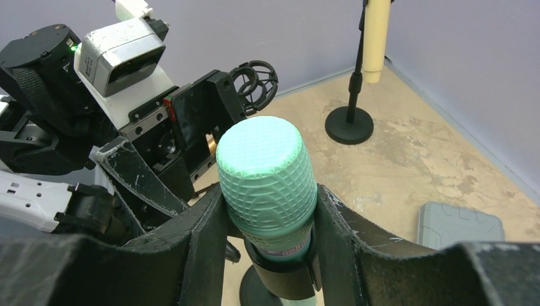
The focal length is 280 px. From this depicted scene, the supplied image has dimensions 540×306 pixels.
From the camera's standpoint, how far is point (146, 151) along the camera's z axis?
21.9cm

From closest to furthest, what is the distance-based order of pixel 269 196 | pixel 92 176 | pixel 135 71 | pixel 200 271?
pixel 200 271
pixel 269 196
pixel 135 71
pixel 92 176

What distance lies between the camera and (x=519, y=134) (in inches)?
20.20

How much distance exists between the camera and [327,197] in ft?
0.386

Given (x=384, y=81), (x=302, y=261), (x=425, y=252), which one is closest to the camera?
(x=425, y=252)

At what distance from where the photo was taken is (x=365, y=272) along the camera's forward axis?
2.54 inches

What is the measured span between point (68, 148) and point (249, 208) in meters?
0.243

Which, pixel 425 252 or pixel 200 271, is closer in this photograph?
pixel 425 252

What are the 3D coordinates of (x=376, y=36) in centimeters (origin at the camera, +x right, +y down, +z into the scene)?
(14.5, -17.4, 39.6)

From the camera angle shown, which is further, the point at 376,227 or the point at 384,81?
the point at 384,81

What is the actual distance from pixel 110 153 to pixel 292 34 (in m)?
0.606

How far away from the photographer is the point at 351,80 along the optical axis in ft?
1.770

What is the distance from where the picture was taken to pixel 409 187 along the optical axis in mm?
537

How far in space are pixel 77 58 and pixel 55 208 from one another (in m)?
0.330

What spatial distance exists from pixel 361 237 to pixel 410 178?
0.531 m

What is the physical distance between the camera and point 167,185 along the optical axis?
0.764 feet

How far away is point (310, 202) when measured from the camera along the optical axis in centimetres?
12.2

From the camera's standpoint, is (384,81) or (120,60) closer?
(120,60)

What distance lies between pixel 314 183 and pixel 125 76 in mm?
143

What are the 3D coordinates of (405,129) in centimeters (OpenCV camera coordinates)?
(29.6, -6.3, 62.4)

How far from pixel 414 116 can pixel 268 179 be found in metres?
0.640

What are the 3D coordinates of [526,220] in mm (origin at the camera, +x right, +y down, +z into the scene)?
(440, 111, 478)

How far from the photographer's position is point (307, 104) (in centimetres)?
70.3
